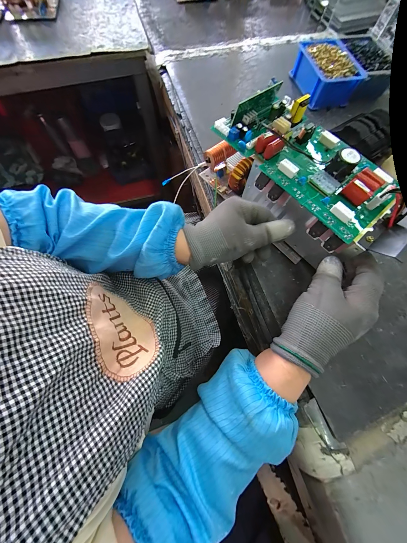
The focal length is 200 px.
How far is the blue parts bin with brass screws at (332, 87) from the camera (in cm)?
46.4
